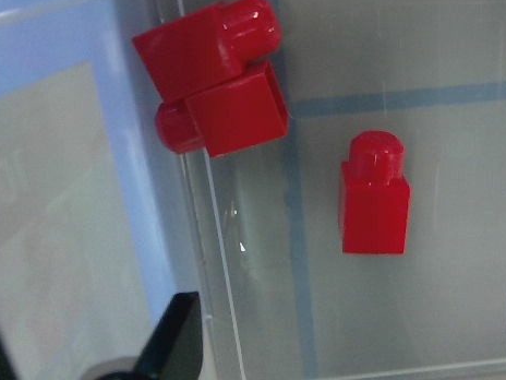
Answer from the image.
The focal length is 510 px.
The gripper should point straight at the red block near (373,199). How far must it move in each in-plane direction in inches? Leave out the unit. Positive means right and down.
Answer:
[0.6, -0.4]
Give me the depth of the red block near (373,199). Measure in inches. Leave out the unit.
Answer:
9.4
